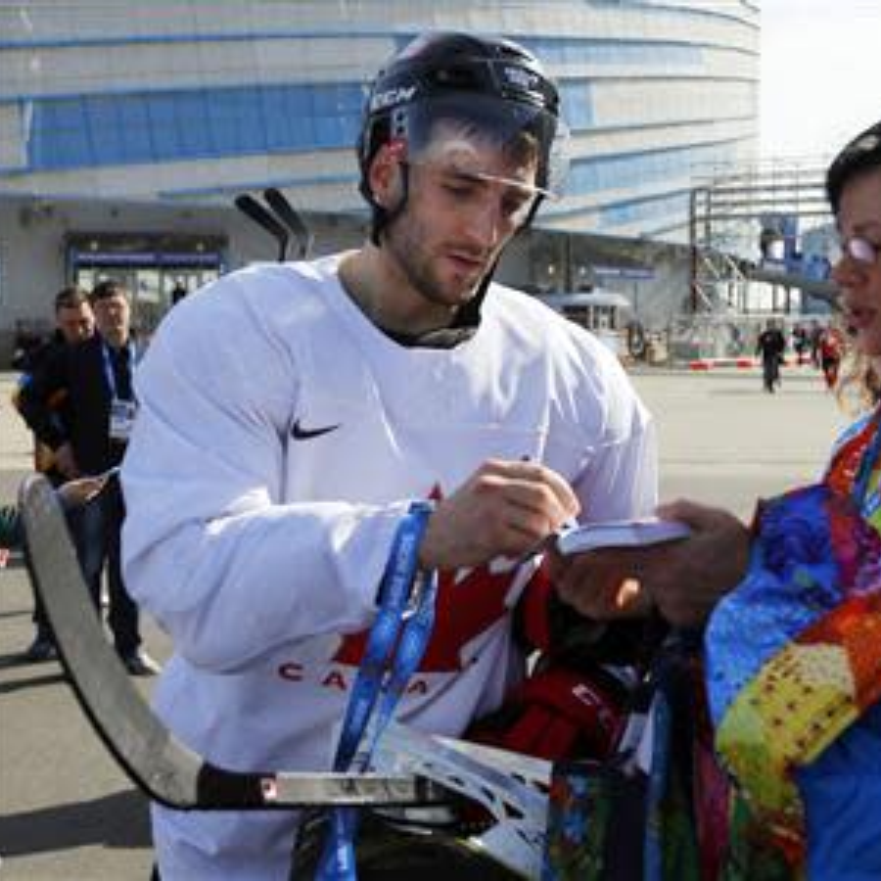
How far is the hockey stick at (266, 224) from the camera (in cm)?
334.6
